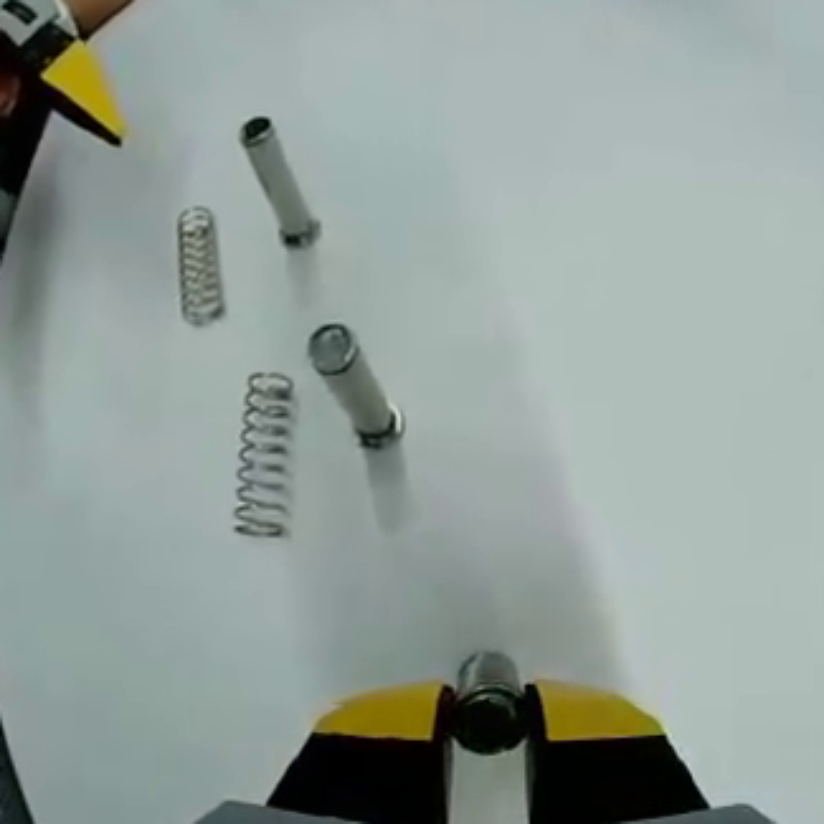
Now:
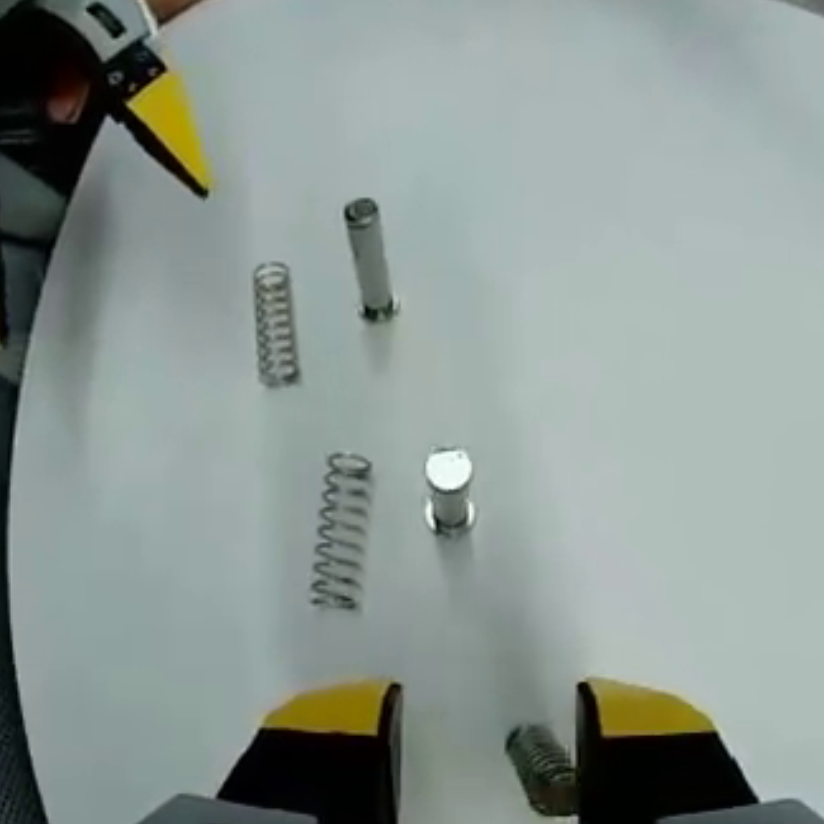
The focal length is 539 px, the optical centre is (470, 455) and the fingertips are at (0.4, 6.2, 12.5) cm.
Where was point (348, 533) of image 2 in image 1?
[271, 456]
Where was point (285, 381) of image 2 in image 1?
[210, 318]
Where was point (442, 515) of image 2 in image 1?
[366, 425]
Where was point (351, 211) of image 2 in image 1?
[249, 129]
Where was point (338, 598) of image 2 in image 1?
[263, 525]
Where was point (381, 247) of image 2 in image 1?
[283, 162]
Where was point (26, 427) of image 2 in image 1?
out of view
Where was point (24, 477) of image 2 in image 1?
out of view
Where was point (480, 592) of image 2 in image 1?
[413, 503]
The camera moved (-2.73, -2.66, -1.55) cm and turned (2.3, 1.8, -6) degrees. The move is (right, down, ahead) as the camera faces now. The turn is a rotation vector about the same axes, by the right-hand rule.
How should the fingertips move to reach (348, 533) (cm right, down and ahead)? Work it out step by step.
In image 1: (271, 456)
Lens distortion: small
Without the rotation = (271, 456) rotated by (-2.3, -1.8, 6) degrees = (251, 456)
Parallax in x = 251 - 348 = -97 px
Pixels from centre = 251 - 470 = -219 px
Depth = (focal length * move right - pixels from centre * move ahead) / parallax = (539 * (-2.73) - (-219) * (-1.55)) / (-97) = (-1471.47 - 339.45) / (-97) = -1810.92 / (-97) = 18.7 cm
Right of the camera = (x - centre x) * depth / focal length = (348 - 470) * 18.7 / 539 = -4.2 cm
Down from the camera = (y - centre y) * depth / focal length = (533 - 455) * 18.7 / 539 = 2.7 cm
Offset = (right, down, depth) - fingertips = (-4.2, 2.7, 18.7) - (0.4, 6.2, 12.5) = (-4.6, -3.5, 6.2) cm
Between the fingers? no
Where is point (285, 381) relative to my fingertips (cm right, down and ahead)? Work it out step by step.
In image 1: (210, 318)
Lens distortion: too large to triangulate
Estimated depth ~ 19.8 cm
Right of the camera ~ -7.1 cm
Down from the camera ~ -2.9 cm
Offset = (right, down, depth) - fingertips = (-7.1, -2.9, 19.8) - (0.4, 6.2, 12.5) = (-7.5, -9.1, 7.3) cm
Between the fingers? no
